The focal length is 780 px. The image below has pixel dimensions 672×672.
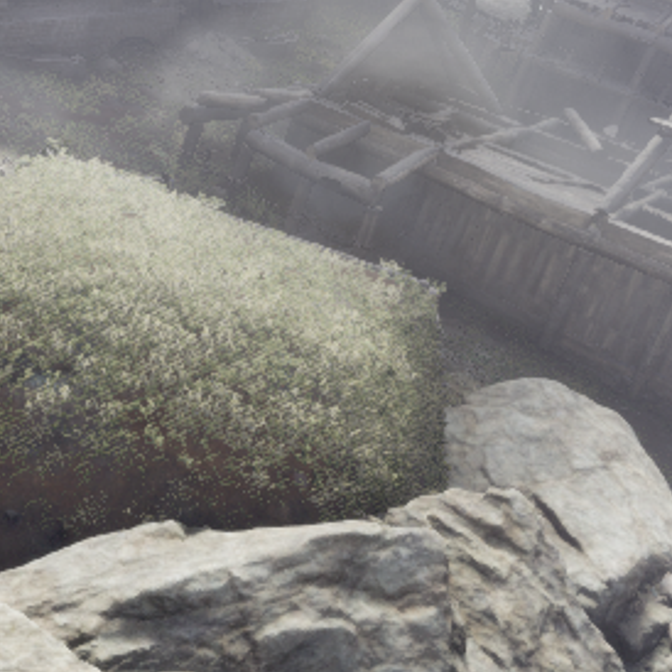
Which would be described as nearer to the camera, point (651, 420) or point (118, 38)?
point (651, 420)

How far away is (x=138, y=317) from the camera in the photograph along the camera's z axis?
37.2 ft

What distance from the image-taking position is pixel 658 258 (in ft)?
60.6

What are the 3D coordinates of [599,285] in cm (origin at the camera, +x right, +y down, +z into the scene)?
(637, -122, 1943)

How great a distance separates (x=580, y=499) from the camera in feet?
46.0

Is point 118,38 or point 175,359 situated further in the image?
point 118,38

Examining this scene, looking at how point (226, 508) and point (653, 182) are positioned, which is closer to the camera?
point (226, 508)

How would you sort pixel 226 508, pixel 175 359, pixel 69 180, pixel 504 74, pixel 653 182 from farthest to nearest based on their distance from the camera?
pixel 504 74 → pixel 653 182 → pixel 69 180 → pixel 175 359 → pixel 226 508

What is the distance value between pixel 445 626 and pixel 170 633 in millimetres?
3435

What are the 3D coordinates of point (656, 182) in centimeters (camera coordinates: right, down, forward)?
(926, -446, 2332)

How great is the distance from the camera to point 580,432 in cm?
1540

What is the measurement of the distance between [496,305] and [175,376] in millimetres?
12201

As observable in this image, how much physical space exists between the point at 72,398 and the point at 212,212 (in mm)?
5617

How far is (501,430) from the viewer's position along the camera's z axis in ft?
50.9

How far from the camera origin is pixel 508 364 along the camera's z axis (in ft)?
63.3

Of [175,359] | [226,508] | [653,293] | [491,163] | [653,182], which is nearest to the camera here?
[226,508]

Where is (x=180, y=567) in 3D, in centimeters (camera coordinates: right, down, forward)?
(-177, 261, 876)

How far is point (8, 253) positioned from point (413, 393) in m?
6.96

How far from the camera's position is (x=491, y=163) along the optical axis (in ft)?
70.7

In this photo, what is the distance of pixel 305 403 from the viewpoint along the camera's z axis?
11355 mm

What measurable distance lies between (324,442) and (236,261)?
3.91 m

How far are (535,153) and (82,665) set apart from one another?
22.6m

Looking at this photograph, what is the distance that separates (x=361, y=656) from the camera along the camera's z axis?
29.5 ft
